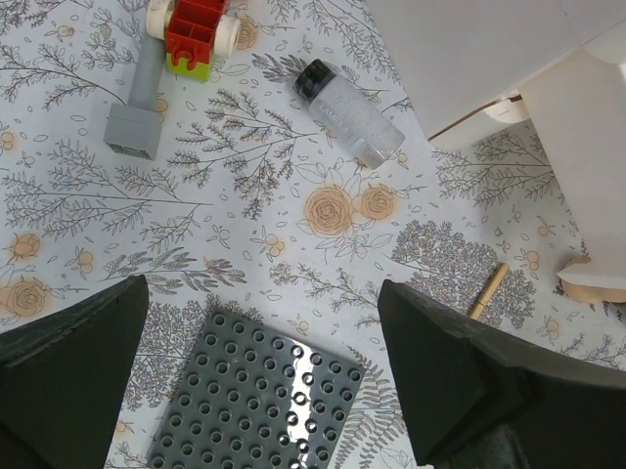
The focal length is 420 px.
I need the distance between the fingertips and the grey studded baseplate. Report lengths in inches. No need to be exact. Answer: 8 in
